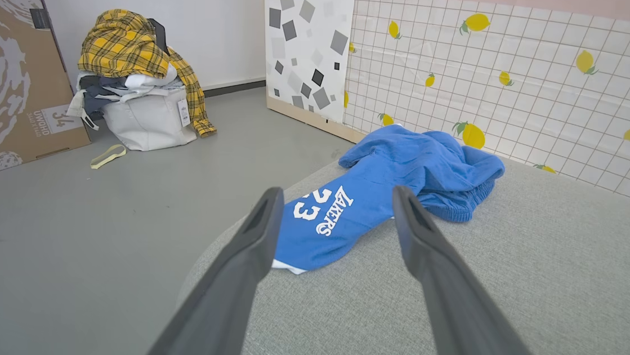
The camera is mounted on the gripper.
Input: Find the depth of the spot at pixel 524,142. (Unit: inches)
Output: 34 in
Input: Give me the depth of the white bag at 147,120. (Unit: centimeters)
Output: 111 cm
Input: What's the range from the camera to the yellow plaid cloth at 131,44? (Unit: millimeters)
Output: 966 mm
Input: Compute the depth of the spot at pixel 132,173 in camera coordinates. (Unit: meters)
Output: 1.06 m
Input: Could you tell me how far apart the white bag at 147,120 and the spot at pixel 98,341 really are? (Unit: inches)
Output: 32 in
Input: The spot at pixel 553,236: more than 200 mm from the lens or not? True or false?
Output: True
